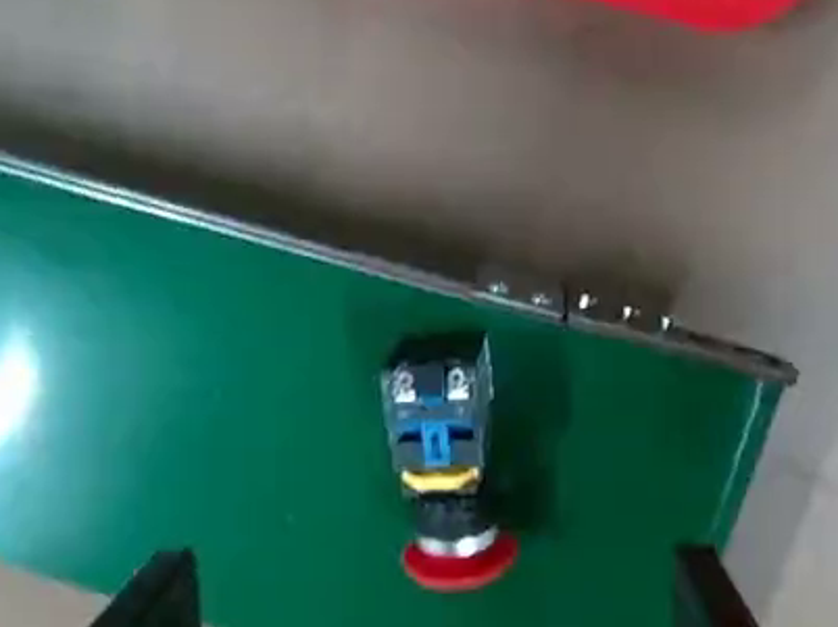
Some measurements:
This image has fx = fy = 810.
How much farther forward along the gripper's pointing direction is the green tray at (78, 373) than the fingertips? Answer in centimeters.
13.4

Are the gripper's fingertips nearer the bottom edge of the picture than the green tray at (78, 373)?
yes

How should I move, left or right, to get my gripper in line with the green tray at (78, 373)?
left

